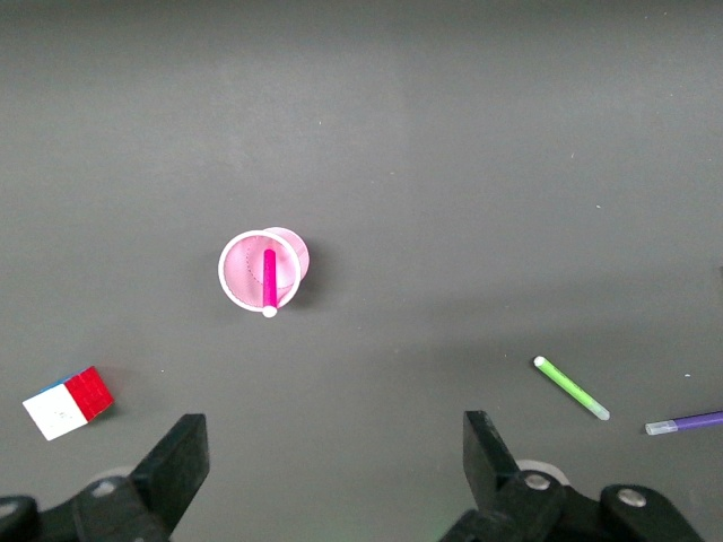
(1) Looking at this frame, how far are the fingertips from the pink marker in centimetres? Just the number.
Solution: 34.2
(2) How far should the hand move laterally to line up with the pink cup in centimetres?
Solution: 14.0 left
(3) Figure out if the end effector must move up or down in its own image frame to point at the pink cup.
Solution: up
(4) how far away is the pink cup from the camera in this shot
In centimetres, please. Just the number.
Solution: 52.3
